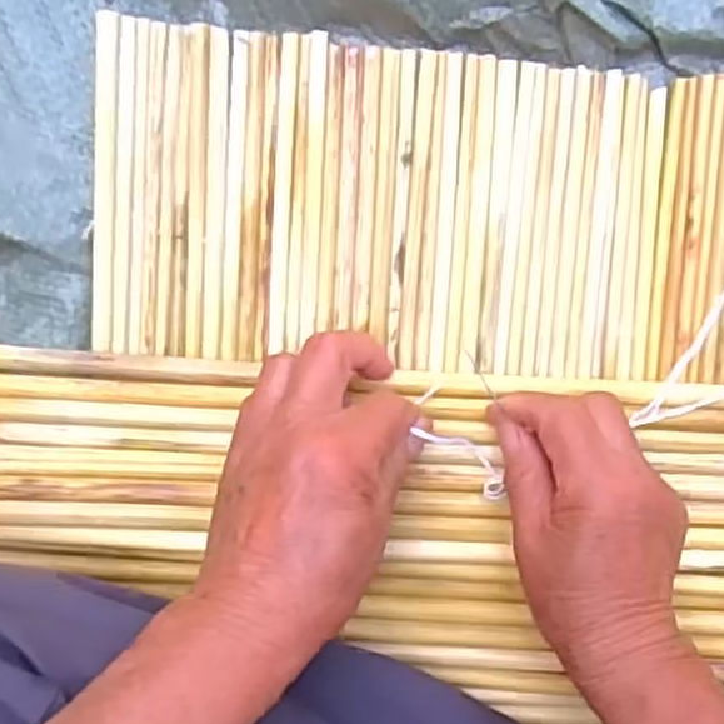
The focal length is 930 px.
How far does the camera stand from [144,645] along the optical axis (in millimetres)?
323

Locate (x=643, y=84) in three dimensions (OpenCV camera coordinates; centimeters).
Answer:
(12.5, -12.1, 41.1)

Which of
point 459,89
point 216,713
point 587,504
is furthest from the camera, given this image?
point 459,89

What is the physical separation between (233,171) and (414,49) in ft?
0.312

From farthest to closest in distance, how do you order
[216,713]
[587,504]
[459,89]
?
[459,89] → [587,504] → [216,713]

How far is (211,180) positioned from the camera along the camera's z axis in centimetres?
42.6

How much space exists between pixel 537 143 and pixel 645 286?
8.0cm

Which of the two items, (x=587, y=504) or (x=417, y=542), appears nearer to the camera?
(x=587, y=504)

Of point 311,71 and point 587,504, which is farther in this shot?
point 311,71

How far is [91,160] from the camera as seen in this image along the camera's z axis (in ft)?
1.412

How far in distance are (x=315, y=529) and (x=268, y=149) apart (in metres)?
0.179

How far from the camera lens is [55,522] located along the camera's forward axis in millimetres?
420

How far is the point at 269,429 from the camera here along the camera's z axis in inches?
14.23

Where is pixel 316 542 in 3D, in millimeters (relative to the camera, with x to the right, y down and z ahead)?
(-15, 65, 332)

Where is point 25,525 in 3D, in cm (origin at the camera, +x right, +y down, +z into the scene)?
(-14.5, 7.3, 41.9)

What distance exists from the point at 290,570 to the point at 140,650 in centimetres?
5.7

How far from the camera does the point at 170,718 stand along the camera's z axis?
0.299 meters

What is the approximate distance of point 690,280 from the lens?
41.3 centimetres

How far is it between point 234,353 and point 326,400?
0.266 ft

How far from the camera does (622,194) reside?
41.4 centimetres

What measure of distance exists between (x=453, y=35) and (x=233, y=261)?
0.137m

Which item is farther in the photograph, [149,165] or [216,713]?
[149,165]

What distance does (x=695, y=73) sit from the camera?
0.410 meters
